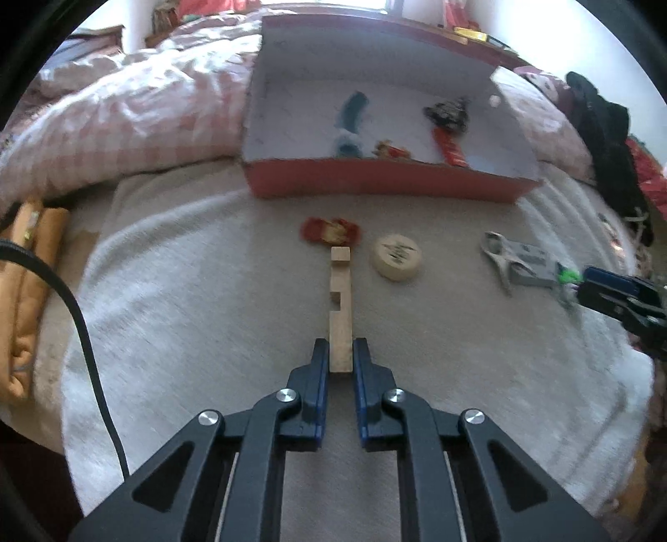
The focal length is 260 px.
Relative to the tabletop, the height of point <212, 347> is 0.0 centimeters.
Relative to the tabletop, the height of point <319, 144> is 2.2 centimeters.
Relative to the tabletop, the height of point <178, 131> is 4.3 centimeters.
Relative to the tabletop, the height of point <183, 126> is 4.6 centimeters.
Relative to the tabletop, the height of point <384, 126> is 3.2 centimeters.
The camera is 13.1 centimeters above the tabletop.
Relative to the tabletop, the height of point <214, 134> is 3.1 centimeters.
